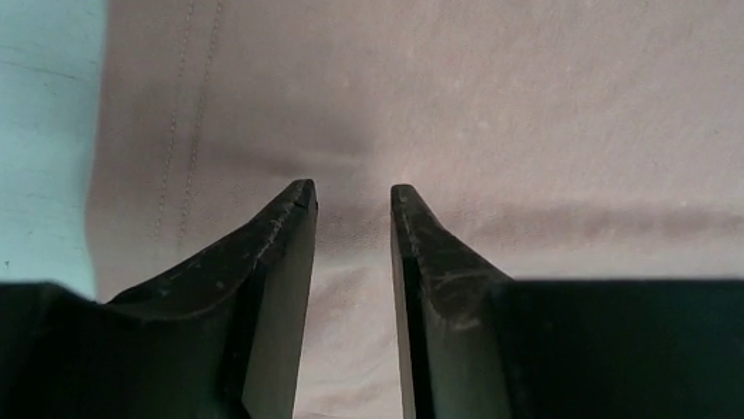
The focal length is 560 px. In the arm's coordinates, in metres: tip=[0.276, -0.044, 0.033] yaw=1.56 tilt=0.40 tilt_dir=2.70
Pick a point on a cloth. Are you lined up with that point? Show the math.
Cloth: at (541, 6)
Going straight down, the gripper lands at: (342, 159)
Gap right in the picture ≈ 0.054 m
Gap up in the picture ≈ 0.045 m
Picture right, in the arm's axes = (cos(yaw), sin(yaw)) = (cos(1.56), sin(1.56)) = (0.011, 1.000)
Picture up, in the arm's axes = (-sin(yaw), cos(yaw)) = (-1.000, 0.011)
Move = gap right · picture right + gap up · picture up = 0.054 · (0.011, 1.000) + 0.045 · (-1.000, 0.011) = (-0.044, 0.054) m
New position = tip + move = (0.276, -0.044) + (-0.044, 0.054) = (0.232, 0.010) m
Distance to move = √((-0.044)² + 0.054²) = 0.070 m
Lined up (within 0.02 m)? 0.070 ≥ 0.02, so no
